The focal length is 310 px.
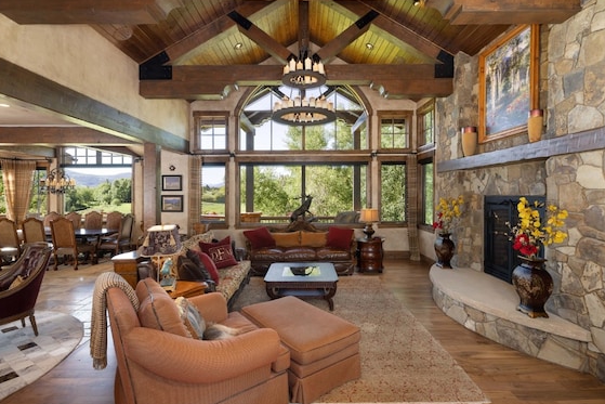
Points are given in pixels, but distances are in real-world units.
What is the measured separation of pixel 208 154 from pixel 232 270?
13.0 ft

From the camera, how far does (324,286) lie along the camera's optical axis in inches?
167

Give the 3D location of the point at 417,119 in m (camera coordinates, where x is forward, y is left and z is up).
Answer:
(7.70, -2.89, 2.06)

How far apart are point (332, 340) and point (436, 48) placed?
5.40 meters

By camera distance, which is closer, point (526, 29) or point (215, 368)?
point (215, 368)

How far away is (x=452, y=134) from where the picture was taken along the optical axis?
545cm

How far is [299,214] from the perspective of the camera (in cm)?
716

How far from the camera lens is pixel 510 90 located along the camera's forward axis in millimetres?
4169

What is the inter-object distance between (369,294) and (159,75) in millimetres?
5172

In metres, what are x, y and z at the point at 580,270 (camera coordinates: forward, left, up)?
(2.86, -2.63, -0.64)

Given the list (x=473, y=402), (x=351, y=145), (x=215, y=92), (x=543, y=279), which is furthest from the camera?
(x=351, y=145)

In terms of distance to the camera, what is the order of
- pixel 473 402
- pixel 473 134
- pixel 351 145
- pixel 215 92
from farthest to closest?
pixel 351 145 > pixel 215 92 > pixel 473 134 > pixel 473 402

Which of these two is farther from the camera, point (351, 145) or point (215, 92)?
point (351, 145)

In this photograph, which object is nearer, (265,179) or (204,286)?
(204,286)

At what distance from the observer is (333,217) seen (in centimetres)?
811

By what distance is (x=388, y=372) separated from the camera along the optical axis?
2747 millimetres

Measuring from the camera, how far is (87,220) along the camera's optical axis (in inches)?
315

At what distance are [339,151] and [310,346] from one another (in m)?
6.13

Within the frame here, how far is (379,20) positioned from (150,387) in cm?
630

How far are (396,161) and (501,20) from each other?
4.67 meters

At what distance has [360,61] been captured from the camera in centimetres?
757

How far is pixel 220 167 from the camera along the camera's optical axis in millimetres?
8082

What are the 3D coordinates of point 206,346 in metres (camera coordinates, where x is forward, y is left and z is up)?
(1.93, 0.59, -0.88)
